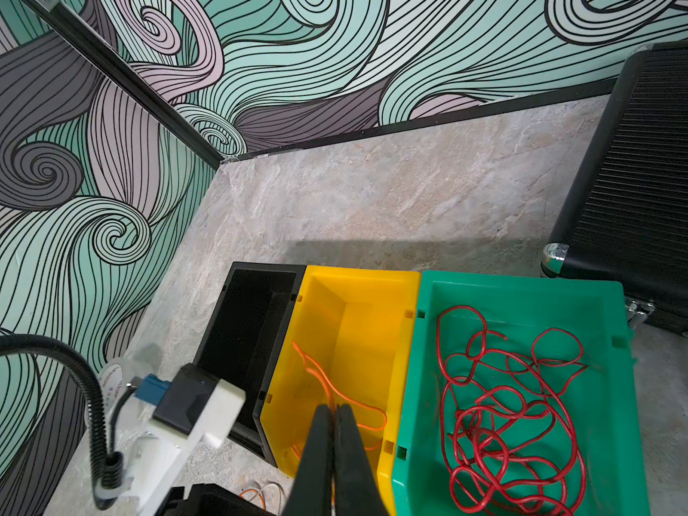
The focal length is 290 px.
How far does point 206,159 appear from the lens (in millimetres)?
705

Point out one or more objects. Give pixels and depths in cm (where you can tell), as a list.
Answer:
- black case (667, 179): 20.4 cm
- black bin (260, 268)

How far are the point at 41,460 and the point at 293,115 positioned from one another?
2.401ft

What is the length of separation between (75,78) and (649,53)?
2.576 feet

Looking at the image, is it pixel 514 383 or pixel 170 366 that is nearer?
pixel 514 383

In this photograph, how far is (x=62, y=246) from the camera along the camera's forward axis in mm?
499

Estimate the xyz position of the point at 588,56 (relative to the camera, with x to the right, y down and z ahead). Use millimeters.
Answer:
(273, -212, 333)

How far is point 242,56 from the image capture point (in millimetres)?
459

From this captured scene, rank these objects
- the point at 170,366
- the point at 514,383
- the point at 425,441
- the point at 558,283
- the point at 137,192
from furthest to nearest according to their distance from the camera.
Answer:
the point at 137,192 > the point at 170,366 > the point at 514,383 > the point at 425,441 > the point at 558,283

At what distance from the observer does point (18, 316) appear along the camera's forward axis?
45.9cm

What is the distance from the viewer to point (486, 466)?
0.712 ft

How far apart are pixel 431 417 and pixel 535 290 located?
0.389 feet

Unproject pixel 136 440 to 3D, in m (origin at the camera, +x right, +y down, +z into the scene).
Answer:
(-0.125, 0.103, 0.171)

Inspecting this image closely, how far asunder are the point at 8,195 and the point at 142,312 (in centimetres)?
28.6

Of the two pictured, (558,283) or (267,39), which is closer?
(558,283)

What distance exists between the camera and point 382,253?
14.31 inches

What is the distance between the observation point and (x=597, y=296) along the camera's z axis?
0.603 feet

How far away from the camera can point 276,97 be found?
51.1 centimetres
